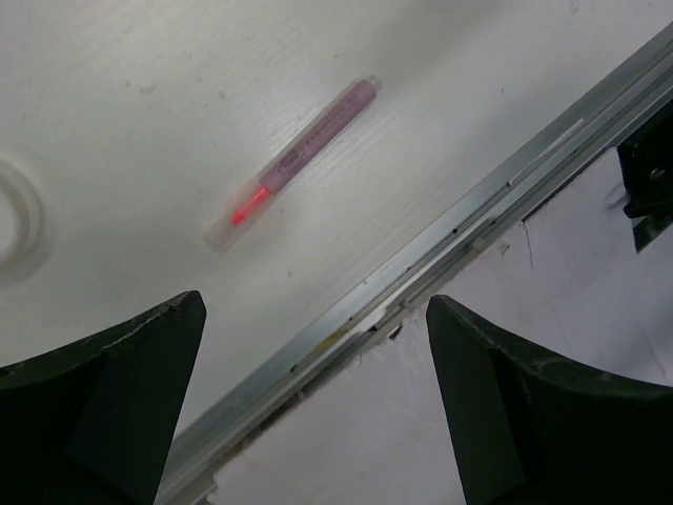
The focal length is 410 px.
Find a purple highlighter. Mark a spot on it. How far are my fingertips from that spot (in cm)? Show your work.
Where the fingertips would meet: pixel (313, 303), depth ≈ 14.9 cm
Purple highlighter: pixel (359, 95), depth ≈ 21.9 cm
Forward = object depth - fingertip depth = 21.9 - 14.9 = 7.0 cm
Right of the fingertips ≈ 2.2 cm
Down from the fingertips ≈ -10.2 cm
Total distance = sqrt(forward^2 + right^2 + down^2) = sqrt(7.0^2 + 2.2^2 + (-10.2)^2) = 12.6 cm
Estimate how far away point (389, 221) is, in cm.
25.5
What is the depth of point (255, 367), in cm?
25.5
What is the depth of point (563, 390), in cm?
6.3
